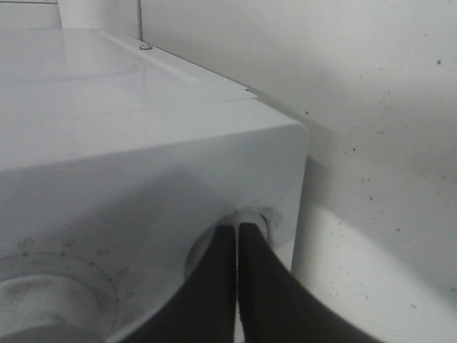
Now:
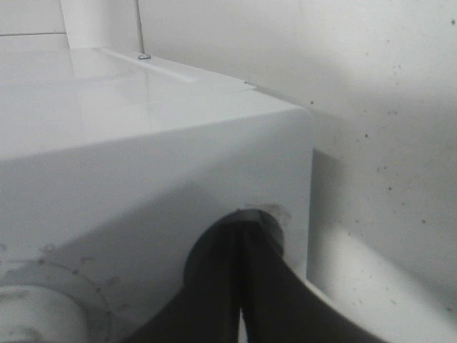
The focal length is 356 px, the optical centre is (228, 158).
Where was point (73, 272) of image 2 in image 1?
[90, 264]
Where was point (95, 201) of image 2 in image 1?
[113, 203]
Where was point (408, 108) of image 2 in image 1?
[393, 131]
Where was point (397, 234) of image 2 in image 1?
[374, 239]
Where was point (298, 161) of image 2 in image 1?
[291, 170]
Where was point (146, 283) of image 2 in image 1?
[152, 274]
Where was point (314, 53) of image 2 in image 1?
[312, 68]
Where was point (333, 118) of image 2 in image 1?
[325, 130]
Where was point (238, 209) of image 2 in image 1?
[236, 211]
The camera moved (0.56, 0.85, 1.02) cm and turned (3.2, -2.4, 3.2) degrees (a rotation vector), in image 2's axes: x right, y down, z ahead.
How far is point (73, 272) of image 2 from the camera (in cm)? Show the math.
Same point in image 1: (90, 264)
Lens distortion: small
With the camera's turn undone = (90, 264) rotated by (-3.2, 2.4, -3.2) degrees = (111, 291)
Shift in x = 111 - 73 = 38 px
Pixels from centre = 111 - 228 = -117 px
Depth = (focal length * move right - pixels from centre * move ahead) / shift = (356 * 0.56 - (-117) * 1.02) / 38 = (199.36 - (-119.34)) / 38 = 318.7 / 38 = 8.4 cm
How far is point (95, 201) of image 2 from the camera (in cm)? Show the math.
Same point in image 1: (113, 203)
Lens distortion: small
With the camera's turn undone = (113, 203) rotated by (-3.2, 2.4, -3.2) degrees = (132, 229)
Shift in x = 132 - 95 = 37 px
Pixels from centre = 132 - 228 = -96 px
Depth = (focal length * move right - pixels from centre * move ahead) / shift = (356 * 0.56 - (-96) * 1.02) / 37 = (199.36 - (-97.92)) / 37 = 297.28 / 37 = 8.0 cm
